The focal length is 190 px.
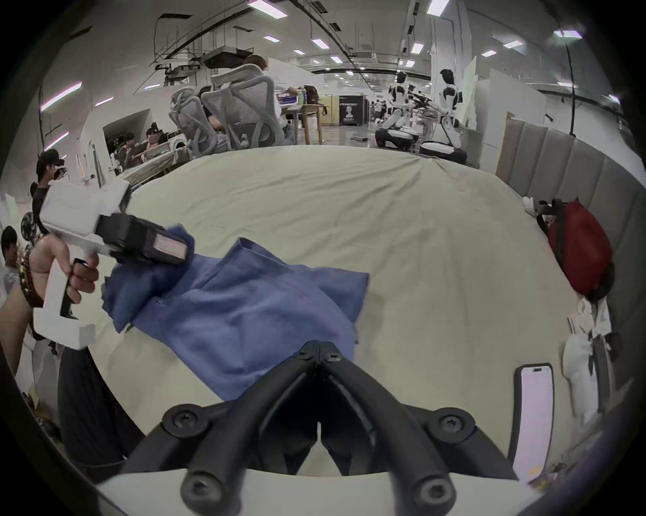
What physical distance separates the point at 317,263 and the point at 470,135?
3670mm

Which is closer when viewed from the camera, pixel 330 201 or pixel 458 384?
pixel 458 384

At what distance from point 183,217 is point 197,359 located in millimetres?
381

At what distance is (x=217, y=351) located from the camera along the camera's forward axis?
0.478 ft

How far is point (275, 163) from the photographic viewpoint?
65.3 centimetres

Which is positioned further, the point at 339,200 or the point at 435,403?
the point at 339,200

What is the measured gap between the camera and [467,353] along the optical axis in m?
0.15

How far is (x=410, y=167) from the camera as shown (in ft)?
1.95

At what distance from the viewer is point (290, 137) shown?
130.5cm

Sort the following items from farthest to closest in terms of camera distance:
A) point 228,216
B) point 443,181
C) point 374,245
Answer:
point 443,181 → point 228,216 → point 374,245

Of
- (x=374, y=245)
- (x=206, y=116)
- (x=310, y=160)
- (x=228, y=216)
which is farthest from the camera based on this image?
(x=206, y=116)

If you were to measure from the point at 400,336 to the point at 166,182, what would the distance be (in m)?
1.14

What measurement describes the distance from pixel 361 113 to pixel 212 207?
25.064ft

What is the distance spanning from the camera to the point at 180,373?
14.2 centimetres

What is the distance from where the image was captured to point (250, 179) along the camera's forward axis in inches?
20.82

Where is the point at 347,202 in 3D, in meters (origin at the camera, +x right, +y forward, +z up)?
(0.050, 0.384, 0.117)

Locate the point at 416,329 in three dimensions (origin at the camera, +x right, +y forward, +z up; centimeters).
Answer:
(10.0, 18.1, -7.6)

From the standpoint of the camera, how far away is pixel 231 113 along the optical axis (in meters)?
0.91

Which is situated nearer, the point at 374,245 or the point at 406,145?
the point at 374,245

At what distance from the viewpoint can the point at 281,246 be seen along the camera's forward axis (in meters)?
0.28

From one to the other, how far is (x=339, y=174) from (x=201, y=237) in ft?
1.30

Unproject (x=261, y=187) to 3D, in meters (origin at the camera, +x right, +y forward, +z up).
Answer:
(-0.161, 0.465, 0.186)

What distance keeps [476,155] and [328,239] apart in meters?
3.27
